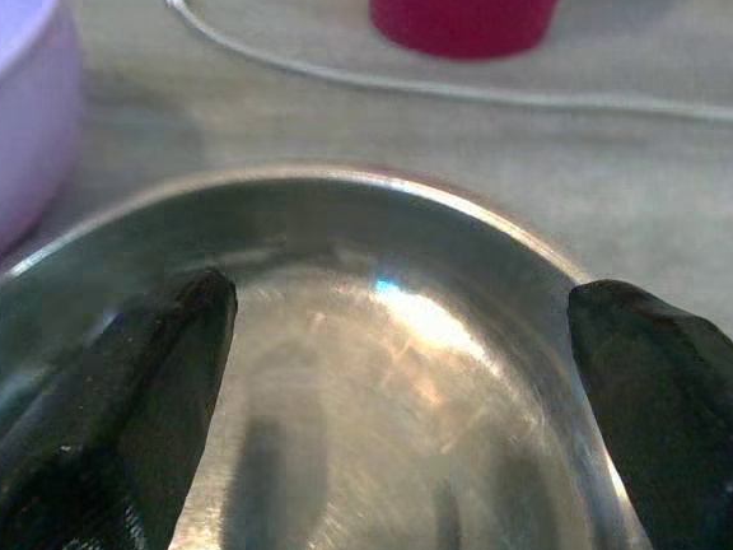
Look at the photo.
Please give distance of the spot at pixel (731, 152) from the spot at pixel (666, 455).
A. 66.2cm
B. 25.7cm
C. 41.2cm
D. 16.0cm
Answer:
D
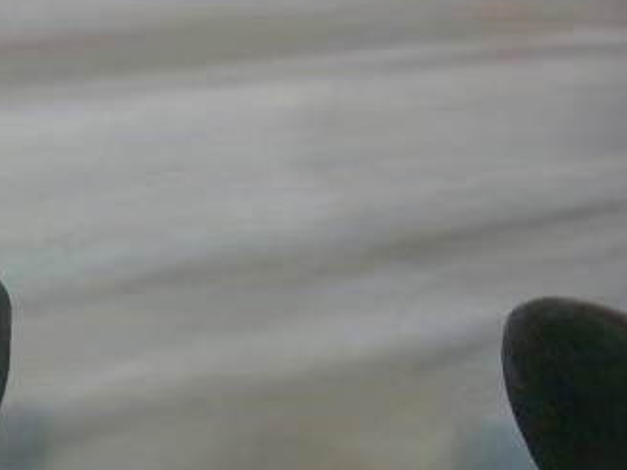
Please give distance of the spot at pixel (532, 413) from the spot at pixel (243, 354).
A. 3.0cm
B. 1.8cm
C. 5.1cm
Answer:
C
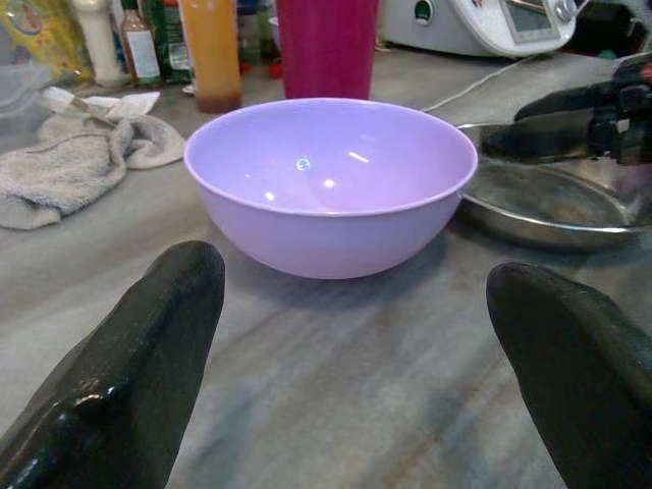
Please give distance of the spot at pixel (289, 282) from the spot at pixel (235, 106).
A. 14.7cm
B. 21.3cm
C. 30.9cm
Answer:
C
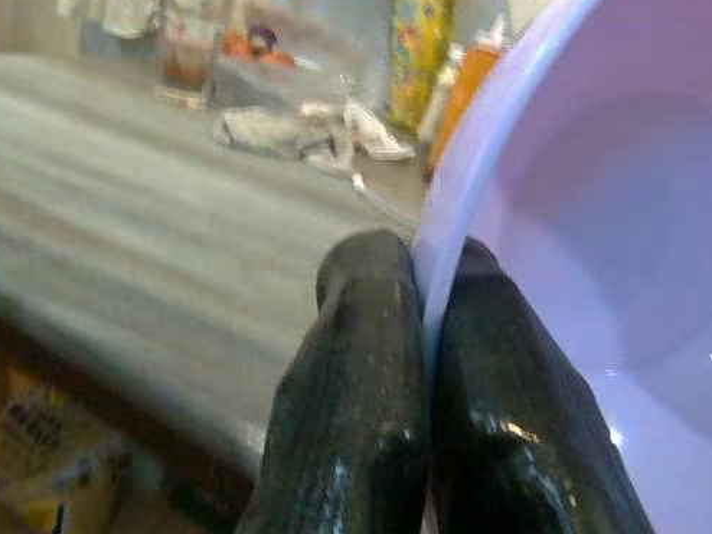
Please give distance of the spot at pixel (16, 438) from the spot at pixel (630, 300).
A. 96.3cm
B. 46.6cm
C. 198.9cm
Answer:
A
